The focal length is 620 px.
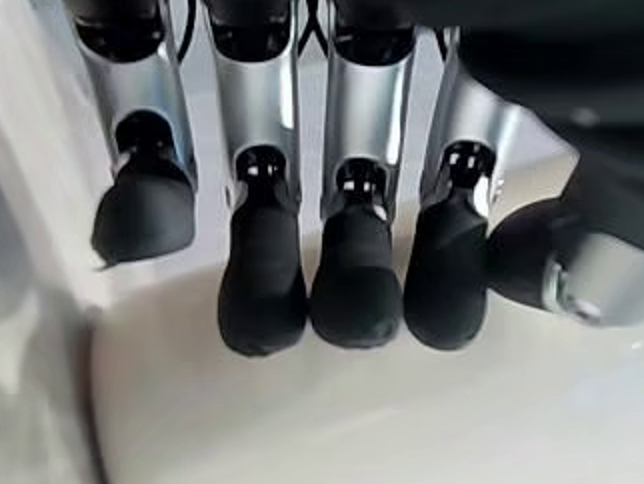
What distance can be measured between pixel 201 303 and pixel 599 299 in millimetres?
94

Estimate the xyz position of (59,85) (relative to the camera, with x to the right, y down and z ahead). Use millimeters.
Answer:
(-116, -69, 280)

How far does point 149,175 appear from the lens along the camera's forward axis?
124mm

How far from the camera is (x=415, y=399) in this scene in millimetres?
139

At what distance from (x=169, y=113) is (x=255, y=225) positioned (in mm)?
29

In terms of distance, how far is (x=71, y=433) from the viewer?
0.469 ft

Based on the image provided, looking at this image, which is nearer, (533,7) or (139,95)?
(533,7)

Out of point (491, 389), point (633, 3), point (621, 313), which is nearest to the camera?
point (633, 3)

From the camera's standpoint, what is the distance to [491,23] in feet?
0.213

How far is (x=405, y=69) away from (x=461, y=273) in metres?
0.045

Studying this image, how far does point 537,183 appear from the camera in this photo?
0.159 m

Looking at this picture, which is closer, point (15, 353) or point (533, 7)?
point (533, 7)

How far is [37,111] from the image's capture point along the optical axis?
8.98 inches

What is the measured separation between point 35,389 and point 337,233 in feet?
0.235

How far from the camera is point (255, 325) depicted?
0.391 feet

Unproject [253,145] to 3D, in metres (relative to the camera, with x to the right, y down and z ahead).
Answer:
(-0.016, -0.023, 0.148)

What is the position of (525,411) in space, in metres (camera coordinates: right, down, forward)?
(0.045, 0.038, 0.138)

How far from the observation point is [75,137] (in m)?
0.274

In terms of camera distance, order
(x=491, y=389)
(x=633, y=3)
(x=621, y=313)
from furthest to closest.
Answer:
1. (x=491, y=389)
2. (x=621, y=313)
3. (x=633, y=3)

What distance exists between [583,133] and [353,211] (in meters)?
0.068

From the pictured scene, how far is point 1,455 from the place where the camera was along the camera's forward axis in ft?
0.348

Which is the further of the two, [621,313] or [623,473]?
[623,473]
